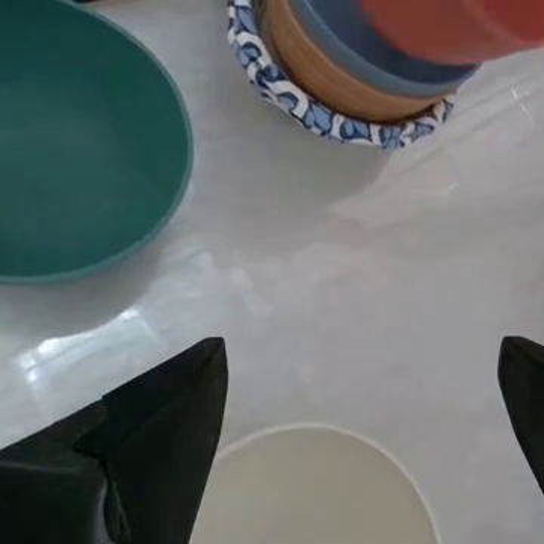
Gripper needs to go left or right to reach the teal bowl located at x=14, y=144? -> left
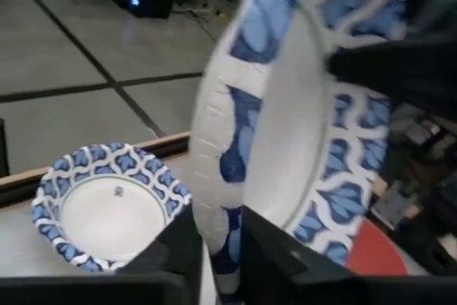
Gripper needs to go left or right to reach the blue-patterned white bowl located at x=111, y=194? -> left
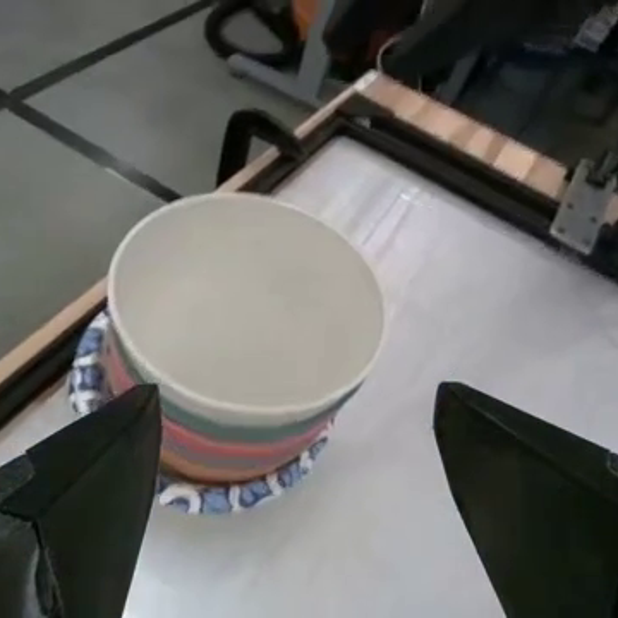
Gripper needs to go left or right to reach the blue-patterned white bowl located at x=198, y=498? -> left
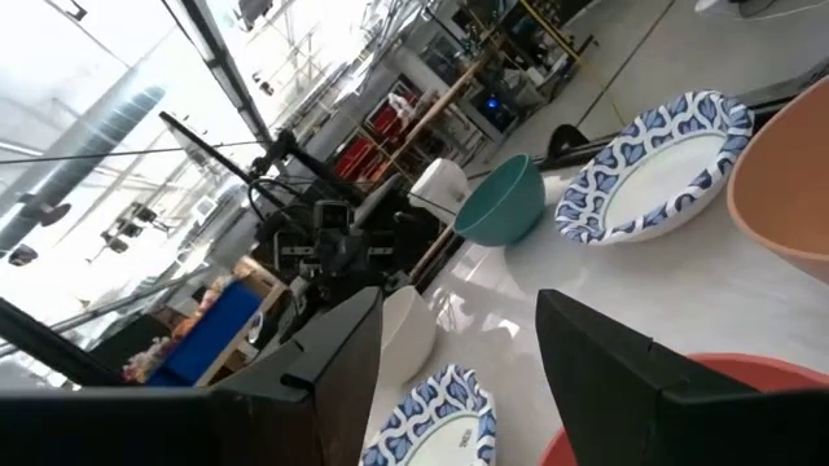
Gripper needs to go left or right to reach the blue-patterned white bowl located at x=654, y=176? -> right
